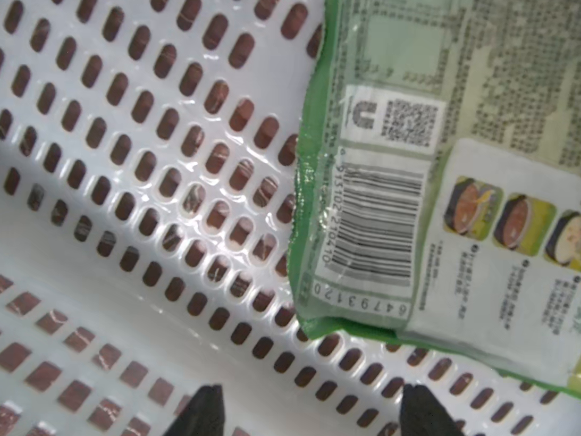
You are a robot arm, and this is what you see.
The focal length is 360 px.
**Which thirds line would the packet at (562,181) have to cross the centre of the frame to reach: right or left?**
left

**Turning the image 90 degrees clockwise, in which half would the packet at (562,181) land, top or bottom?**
bottom

